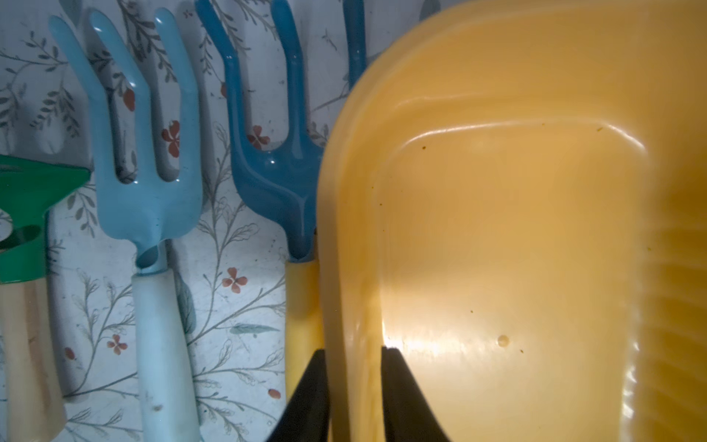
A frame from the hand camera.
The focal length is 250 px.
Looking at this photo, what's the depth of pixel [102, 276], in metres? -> Pixel [102, 276] has a depth from the camera of 0.15 metres.
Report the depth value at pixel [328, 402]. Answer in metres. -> The distance between the lens and pixel [328, 402] is 0.07 metres.
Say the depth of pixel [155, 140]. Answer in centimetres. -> From the lens, pixel [155, 140] is about 14 centimetres away.
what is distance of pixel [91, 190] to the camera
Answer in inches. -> Pixel [91, 190] has a depth from the camera of 6 inches.
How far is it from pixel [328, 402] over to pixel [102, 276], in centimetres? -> The estimated distance from pixel [102, 276] to pixel [328, 402] is 16 centimetres.
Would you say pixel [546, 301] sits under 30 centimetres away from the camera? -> Yes
